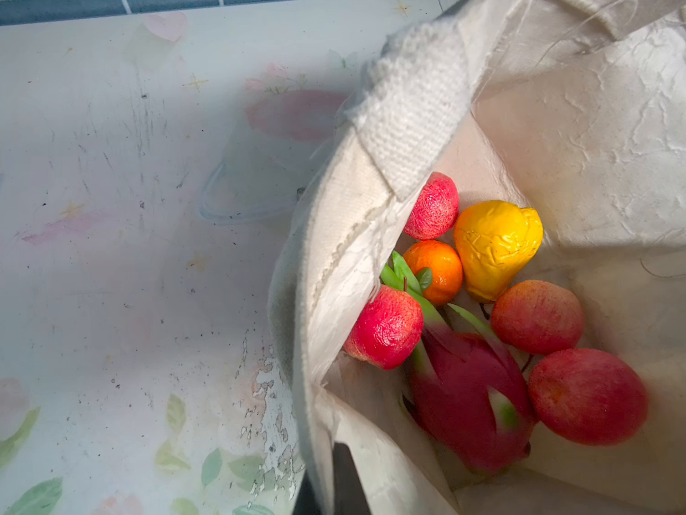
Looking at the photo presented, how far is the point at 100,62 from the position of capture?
1.239 ft

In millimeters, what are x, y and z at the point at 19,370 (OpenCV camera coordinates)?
(-288, 93, 250)

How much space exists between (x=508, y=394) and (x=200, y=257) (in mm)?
291

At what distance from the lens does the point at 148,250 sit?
0.307 metres

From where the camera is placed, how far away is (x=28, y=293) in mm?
273

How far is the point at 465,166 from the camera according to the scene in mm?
281

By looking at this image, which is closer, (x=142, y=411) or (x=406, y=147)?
(x=406, y=147)

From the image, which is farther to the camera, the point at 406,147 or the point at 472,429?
the point at 472,429

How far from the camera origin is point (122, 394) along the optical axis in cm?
25.8

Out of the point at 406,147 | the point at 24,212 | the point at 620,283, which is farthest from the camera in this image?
the point at 24,212

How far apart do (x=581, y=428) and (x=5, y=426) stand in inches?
16.89

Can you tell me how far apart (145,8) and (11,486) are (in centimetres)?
53.9

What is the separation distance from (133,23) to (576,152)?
517 mm

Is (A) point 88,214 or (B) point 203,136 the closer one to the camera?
(A) point 88,214

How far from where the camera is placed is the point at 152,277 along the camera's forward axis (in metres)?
0.298

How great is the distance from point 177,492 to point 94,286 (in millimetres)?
195

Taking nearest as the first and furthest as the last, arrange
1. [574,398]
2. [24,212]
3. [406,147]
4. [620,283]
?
1. [406,147]
2. [574,398]
3. [620,283]
4. [24,212]

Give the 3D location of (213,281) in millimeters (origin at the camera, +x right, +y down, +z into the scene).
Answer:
(-135, 24, 308)

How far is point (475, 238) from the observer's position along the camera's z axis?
0.803ft

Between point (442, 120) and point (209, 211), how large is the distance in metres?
0.302

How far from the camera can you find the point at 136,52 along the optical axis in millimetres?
392

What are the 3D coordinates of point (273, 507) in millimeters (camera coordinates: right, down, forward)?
(-61, 203, 249)

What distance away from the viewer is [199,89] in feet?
1.275
